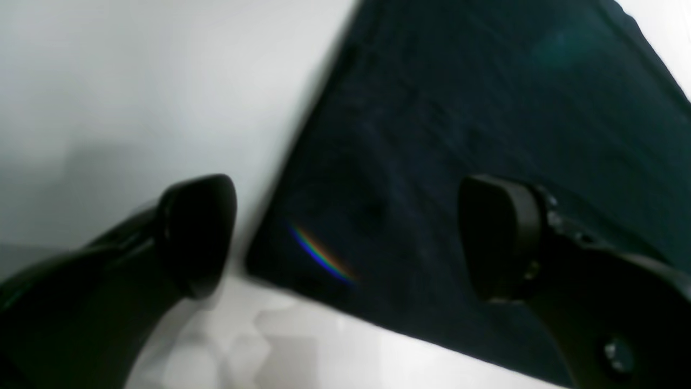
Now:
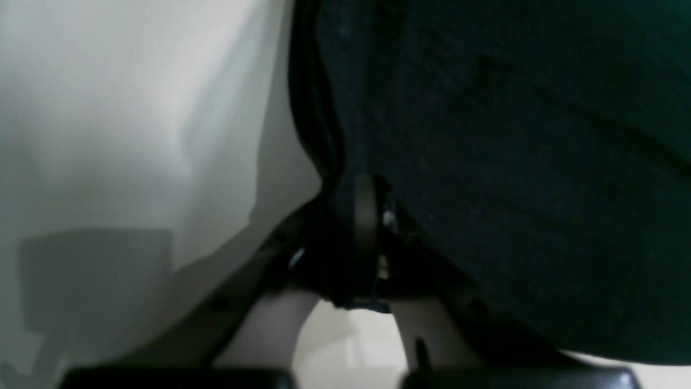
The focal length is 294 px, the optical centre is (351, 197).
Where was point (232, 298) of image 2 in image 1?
on the gripper
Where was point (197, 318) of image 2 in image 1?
on the gripper
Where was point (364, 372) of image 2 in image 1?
out of view
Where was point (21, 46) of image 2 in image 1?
out of view
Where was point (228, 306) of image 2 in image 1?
on the gripper
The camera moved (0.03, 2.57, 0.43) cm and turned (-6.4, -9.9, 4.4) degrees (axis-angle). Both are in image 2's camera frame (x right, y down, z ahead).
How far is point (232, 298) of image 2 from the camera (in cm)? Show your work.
In image 1: it moves with the camera, so can't triangulate
Estimated depth ≈ 6.4 cm
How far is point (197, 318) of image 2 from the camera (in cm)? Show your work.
In image 1: it moves with the camera, so can't triangulate
Estimated depth ≈ 5.9 cm
